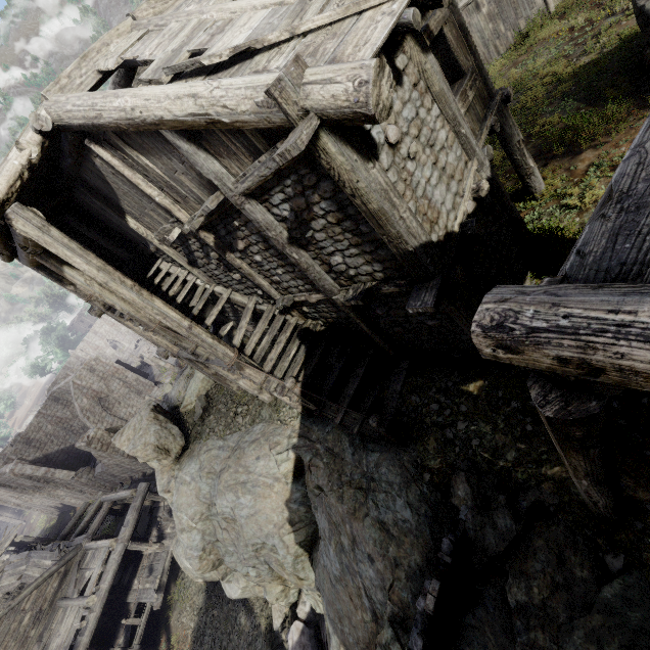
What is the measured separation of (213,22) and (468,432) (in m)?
9.13

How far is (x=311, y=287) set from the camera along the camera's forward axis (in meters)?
7.59

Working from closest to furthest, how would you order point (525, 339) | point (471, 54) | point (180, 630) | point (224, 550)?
1. point (525, 339)
2. point (471, 54)
3. point (224, 550)
4. point (180, 630)

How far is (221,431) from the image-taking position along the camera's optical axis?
1290 centimetres

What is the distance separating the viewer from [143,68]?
915 centimetres

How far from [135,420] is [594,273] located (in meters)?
17.6

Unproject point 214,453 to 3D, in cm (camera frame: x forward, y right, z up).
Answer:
(1262, -428, -495)

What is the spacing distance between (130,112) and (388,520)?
878 cm

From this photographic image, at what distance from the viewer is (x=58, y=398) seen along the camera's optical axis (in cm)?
3790

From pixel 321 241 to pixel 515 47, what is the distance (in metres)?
16.1

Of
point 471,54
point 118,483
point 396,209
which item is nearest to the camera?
point 396,209

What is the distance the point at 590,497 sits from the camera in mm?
3734

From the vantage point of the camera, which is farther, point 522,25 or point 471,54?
point 522,25

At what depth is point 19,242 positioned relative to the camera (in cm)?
670

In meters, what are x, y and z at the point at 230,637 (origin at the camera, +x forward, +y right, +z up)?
(14.18, -4.10, -13.54)

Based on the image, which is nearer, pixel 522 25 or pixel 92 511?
pixel 522 25

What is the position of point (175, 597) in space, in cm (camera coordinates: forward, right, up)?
(1790, -820, -1492)

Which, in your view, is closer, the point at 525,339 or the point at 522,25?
the point at 525,339

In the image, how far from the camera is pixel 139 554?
1861 cm

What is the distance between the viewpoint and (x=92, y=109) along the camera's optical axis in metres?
5.52

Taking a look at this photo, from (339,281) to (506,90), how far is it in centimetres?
545

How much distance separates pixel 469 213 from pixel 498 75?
1263 centimetres

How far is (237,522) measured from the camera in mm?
11131
